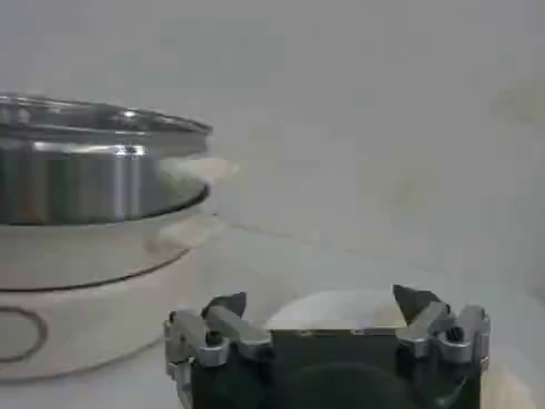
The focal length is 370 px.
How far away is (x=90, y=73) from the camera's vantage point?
2.617 feet

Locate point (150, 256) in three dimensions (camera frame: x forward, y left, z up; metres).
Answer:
(0.341, 0.109, -0.047)

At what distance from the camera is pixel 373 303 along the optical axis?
492 millimetres

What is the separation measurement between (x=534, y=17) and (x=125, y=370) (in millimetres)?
682

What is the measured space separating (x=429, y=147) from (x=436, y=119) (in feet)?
0.155

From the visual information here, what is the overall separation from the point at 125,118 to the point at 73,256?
0.280 m

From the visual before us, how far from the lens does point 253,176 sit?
2.358 ft

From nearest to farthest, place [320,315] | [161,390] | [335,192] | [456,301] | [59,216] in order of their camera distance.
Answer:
[59,216]
[161,390]
[320,315]
[456,301]
[335,192]

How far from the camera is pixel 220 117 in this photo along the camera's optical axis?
73.3cm

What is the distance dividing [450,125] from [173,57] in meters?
0.532

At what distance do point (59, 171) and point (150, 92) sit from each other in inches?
21.00

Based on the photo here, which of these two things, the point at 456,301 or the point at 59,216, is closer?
the point at 59,216

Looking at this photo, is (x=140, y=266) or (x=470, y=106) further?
(x=470, y=106)

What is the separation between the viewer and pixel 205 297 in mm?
489

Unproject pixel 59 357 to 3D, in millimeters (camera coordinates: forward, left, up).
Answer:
(319, 177, -127)

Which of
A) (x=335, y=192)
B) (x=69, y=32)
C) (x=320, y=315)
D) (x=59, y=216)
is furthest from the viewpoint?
(x=69, y=32)

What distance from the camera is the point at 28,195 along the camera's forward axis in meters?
0.278

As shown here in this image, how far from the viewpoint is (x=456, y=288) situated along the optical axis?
1.966 ft

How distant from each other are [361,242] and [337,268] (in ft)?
0.298

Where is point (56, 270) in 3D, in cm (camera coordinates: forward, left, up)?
(29.8, 16.7, -5.1)

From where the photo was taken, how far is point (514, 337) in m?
0.470

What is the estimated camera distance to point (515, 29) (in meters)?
0.510

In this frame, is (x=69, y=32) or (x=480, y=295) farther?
(x=69, y=32)
